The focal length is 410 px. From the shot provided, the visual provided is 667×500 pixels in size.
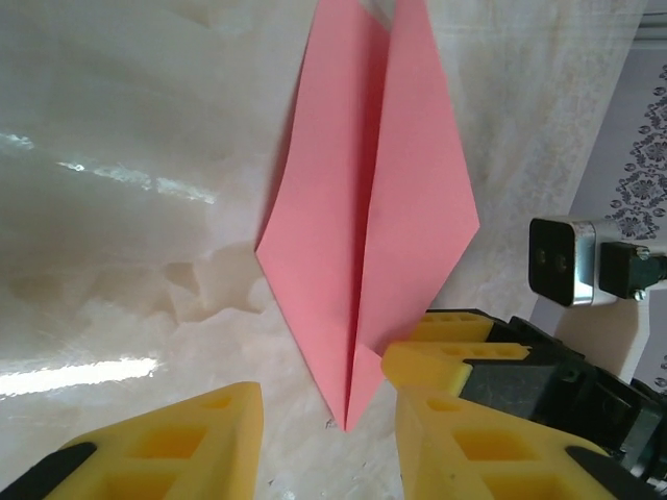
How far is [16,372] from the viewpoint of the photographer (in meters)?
0.097

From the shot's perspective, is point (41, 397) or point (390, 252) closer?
point (41, 397)

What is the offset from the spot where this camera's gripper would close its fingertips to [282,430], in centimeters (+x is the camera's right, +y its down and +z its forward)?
(-2.2, 5.0, 10.0)

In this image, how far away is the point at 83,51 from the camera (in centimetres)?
8.7

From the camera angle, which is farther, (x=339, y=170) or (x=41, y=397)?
(x=339, y=170)

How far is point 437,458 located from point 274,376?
12.1 cm

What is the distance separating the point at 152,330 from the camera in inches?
4.79

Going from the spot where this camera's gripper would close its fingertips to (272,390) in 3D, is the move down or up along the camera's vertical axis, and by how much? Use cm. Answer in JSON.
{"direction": "down", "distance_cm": 2.5}

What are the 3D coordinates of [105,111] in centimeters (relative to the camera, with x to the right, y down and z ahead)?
(-5.1, -3.3, 9.4)

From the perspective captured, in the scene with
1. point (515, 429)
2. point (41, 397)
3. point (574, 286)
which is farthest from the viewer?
point (574, 286)

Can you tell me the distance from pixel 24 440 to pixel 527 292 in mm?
548

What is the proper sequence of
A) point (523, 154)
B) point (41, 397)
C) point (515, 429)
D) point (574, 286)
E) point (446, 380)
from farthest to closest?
point (523, 154) → point (574, 286) → point (446, 380) → point (41, 397) → point (515, 429)

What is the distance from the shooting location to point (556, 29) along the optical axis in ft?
1.006

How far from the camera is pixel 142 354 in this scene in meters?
0.121

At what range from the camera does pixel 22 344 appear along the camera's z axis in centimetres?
9.6

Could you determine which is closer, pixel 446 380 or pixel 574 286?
pixel 446 380

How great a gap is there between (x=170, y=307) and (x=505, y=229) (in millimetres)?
323

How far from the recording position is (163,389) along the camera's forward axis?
0.432 ft

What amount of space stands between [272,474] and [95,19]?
195 millimetres

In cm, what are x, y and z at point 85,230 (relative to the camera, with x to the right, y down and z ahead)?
(-5.8, -0.6, 9.8)

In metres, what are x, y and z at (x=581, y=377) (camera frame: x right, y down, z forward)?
(0.101, 0.049, 0.160)

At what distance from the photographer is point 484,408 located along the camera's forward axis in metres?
0.076

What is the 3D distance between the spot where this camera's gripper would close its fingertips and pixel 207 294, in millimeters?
60

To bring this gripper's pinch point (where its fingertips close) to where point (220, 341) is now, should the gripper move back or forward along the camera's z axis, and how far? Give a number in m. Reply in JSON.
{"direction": "forward", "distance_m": 0.051}

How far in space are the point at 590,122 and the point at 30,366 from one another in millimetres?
602

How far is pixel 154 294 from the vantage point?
0.118 m

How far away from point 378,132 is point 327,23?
5.1 cm
